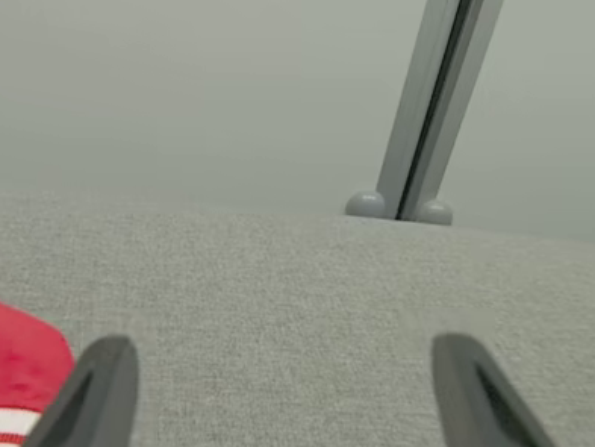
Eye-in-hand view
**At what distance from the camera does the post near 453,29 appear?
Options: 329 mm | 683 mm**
683 mm

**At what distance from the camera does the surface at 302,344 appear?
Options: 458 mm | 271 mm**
271 mm

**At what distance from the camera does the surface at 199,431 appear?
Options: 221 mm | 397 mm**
221 mm

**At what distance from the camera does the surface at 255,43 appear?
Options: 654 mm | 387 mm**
654 mm

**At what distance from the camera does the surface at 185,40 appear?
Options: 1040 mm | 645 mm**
645 mm

